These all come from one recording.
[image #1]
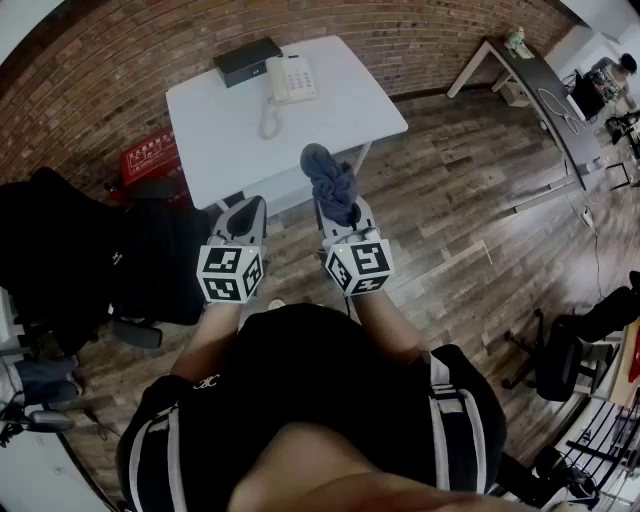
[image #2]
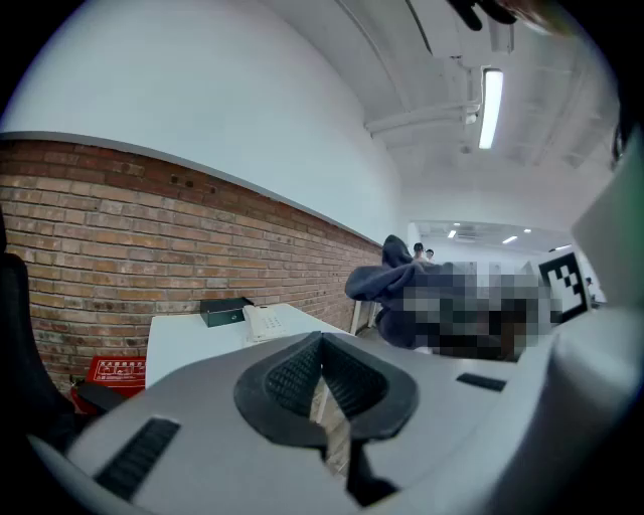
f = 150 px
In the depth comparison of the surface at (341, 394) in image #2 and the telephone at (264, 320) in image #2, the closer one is the surface at (341, 394) in image #2.
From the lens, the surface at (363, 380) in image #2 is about 6.6 cm away.
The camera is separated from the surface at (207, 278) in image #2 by 66.7 cm.
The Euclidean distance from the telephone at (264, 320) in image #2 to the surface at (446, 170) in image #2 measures 405.3 cm.
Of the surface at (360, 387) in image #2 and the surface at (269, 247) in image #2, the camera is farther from the surface at (269, 247) in image #2.
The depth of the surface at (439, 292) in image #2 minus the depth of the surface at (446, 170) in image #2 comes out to -232.0 cm.
